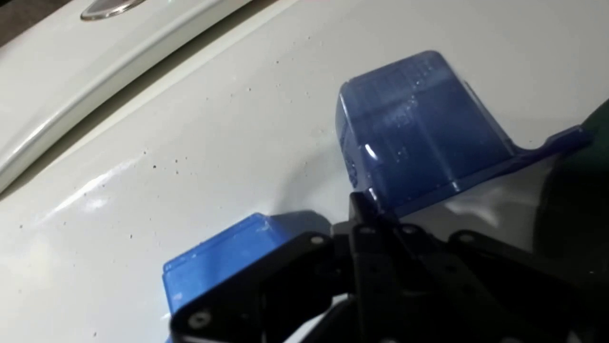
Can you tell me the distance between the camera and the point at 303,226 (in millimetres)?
213

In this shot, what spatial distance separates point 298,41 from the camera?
213 mm

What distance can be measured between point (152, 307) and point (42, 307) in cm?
6.5

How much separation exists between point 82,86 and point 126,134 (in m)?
0.05

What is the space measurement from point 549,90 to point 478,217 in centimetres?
9.3

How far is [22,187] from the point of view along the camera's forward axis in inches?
8.43

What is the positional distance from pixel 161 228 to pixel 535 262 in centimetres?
18.7

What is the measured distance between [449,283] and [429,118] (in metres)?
0.09

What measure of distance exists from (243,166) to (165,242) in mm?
65

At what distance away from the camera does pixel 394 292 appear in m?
0.09

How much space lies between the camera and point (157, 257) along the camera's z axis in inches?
8.24

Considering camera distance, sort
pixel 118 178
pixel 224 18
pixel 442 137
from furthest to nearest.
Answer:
pixel 224 18 > pixel 118 178 > pixel 442 137

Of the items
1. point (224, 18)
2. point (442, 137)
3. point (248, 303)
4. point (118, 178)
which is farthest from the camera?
point (224, 18)

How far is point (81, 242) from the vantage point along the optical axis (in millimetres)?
208

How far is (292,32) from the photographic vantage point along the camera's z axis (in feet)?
0.70

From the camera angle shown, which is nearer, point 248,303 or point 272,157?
point 248,303

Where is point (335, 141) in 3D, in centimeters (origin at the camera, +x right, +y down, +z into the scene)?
(1.7, -2.0, 21.3)

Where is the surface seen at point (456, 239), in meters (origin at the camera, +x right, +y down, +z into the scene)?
(0.052, 0.023, 0.121)

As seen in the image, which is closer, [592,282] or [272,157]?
[592,282]

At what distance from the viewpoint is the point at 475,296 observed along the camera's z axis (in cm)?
8.7

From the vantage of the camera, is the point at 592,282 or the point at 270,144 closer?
the point at 592,282

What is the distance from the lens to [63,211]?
0.683ft

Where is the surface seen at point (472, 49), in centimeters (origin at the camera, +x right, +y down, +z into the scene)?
(10.3, -7.7, 21.6)
